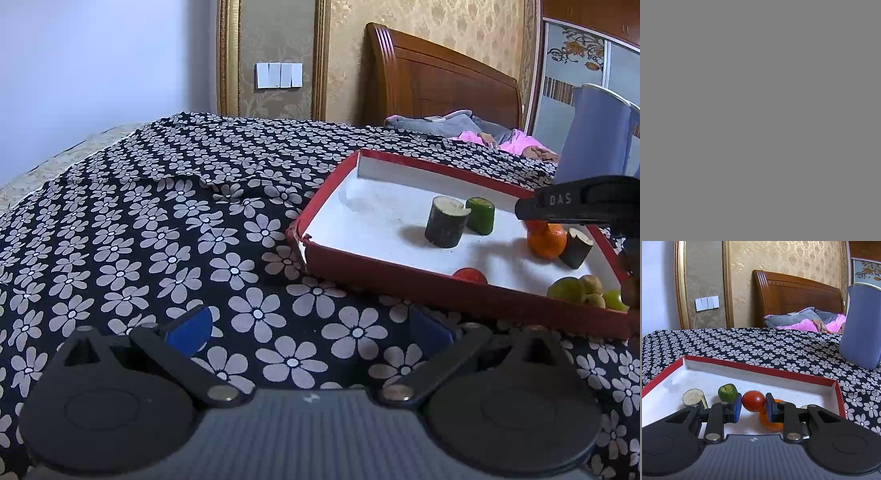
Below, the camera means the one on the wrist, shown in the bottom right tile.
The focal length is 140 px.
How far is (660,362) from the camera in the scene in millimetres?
314

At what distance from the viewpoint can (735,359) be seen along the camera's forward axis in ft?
1.100

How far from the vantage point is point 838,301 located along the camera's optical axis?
71.16 inches

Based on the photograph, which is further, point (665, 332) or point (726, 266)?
point (726, 266)

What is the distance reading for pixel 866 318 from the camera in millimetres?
272

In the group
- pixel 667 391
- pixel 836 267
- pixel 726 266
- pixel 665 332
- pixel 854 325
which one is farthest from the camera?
pixel 836 267

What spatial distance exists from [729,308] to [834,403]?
971 mm

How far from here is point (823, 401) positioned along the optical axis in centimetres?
20.5

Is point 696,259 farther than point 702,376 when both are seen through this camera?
Yes

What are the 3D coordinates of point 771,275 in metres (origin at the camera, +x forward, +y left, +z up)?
(1.059, -0.103, 0.763)

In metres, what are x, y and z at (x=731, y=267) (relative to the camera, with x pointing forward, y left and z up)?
(0.876, 0.220, 0.725)

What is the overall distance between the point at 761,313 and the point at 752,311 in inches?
4.29

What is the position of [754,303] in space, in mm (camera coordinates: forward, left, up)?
(1124, 60, 491)

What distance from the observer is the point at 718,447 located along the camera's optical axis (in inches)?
1.86

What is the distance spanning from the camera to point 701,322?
2.914ft

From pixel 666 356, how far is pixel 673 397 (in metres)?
0.215

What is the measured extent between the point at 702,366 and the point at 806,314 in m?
1.214

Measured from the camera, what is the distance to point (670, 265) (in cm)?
62.9

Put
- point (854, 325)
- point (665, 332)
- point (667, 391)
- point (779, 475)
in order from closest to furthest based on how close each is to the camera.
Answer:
point (779, 475), point (667, 391), point (854, 325), point (665, 332)

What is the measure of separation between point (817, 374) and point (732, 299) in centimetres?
94.2

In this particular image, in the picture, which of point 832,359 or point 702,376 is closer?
point 702,376

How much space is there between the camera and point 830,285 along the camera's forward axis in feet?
5.666

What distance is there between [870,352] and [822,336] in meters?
0.222
